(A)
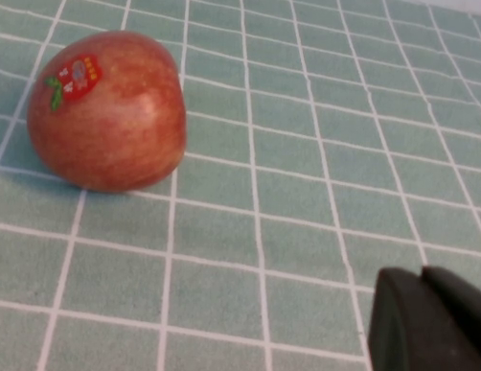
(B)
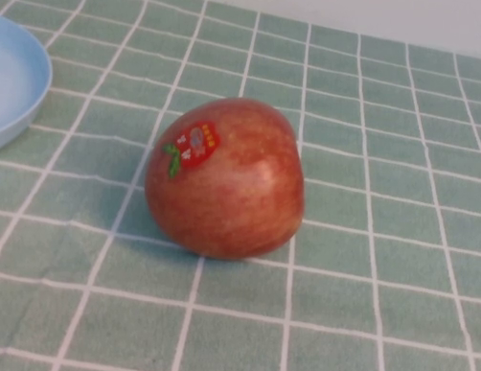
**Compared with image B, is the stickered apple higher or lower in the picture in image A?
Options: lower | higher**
higher

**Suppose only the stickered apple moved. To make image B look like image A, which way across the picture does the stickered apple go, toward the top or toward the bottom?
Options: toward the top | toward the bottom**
toward the top

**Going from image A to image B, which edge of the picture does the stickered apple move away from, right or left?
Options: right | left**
left

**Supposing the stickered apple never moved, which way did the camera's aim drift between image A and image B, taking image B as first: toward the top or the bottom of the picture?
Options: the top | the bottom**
the bottom

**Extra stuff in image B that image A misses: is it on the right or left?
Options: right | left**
left

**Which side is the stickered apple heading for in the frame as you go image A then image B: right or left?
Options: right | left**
right

